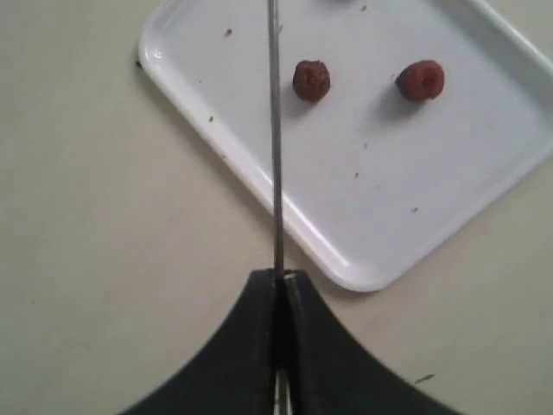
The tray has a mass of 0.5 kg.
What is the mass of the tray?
0.5 kg
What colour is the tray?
The tray is white.
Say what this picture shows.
A dark gripper holds a thin rod over a pale surface and a white tray with a few dark red berries in it.
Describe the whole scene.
A shallow white tray with rounded corners sits on a pale beige surface, with dark red berries that look like raspberries and some small dark specks in it. A dark gripper at the bottom edge holds a long, thin grey rod that reaches up across the view.
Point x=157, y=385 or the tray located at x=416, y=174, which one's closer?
tray located at x=416, y=174
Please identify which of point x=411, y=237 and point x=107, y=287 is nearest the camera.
point x=411, y=237
